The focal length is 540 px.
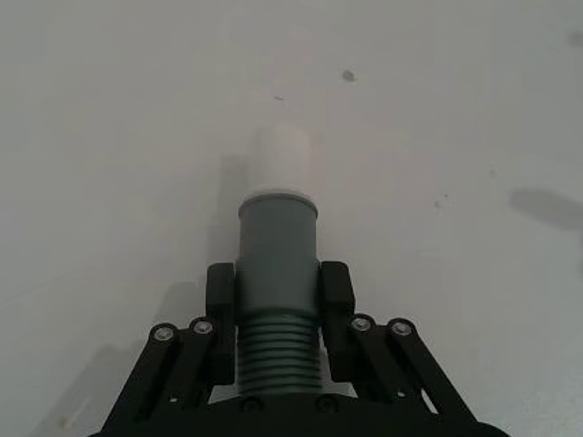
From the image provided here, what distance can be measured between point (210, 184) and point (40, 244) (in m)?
0.066

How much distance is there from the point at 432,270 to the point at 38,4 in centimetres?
21.0

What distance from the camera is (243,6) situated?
236 millimetres

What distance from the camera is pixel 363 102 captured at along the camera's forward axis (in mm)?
211

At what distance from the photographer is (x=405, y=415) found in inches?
4.44

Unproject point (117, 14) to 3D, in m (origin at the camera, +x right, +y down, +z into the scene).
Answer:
(-0.078, -0.092, 0.236)

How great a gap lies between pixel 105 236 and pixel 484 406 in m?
0.138

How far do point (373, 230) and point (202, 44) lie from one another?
11.2 centimetres

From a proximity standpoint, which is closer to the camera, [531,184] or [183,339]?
[183,339]

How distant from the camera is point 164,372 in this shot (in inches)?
5.43

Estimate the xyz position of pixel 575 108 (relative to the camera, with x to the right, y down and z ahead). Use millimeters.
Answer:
(116, -45, 225)

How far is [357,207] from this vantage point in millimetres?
187

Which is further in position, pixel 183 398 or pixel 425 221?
pixel 425 221

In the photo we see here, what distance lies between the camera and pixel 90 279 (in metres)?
0.186

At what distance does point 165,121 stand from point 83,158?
3.5 centimetres

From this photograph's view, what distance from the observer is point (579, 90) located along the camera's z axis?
9.10 inches

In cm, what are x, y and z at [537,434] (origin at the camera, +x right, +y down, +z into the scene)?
(7.2, 6.4, 16.1)

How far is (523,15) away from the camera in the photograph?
24.8cm

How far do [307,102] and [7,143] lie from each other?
4.76 inches

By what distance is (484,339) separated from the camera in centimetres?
17.1
